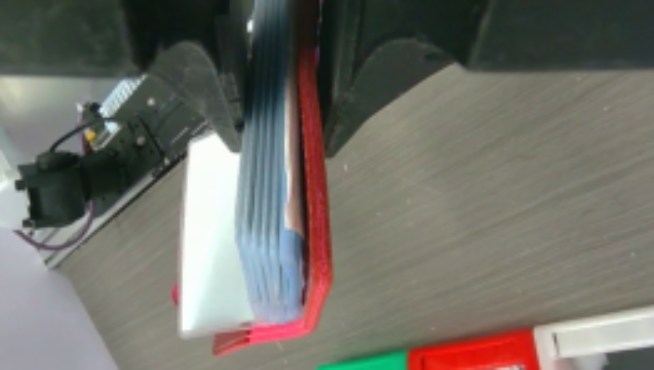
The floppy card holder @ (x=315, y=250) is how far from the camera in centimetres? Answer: 9.5
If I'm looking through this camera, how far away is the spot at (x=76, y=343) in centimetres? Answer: 76.6
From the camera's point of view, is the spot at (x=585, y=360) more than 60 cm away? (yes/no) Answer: No
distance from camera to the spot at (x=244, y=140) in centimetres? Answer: 10.8
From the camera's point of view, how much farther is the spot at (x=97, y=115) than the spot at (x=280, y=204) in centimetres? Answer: 54.2
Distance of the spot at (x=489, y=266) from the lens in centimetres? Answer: 44.7
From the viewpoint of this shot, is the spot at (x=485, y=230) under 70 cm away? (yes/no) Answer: Yes
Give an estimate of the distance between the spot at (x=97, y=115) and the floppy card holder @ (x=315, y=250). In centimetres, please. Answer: 64.4
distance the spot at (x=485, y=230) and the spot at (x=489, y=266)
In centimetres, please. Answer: 3.5
